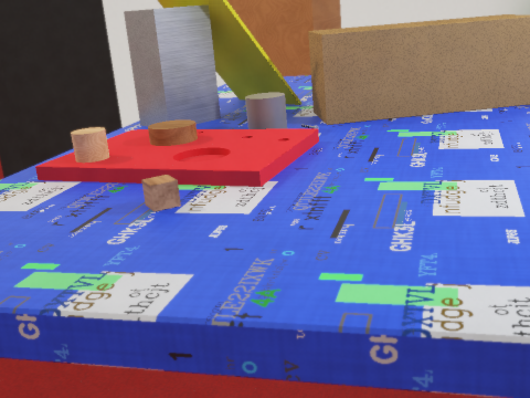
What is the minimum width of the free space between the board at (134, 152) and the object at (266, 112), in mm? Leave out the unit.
19

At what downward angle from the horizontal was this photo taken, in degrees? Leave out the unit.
17

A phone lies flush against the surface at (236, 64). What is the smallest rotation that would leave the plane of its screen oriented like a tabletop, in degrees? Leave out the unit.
51

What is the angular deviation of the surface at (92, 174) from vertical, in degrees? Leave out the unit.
1

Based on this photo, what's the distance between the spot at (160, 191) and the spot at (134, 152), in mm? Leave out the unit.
153

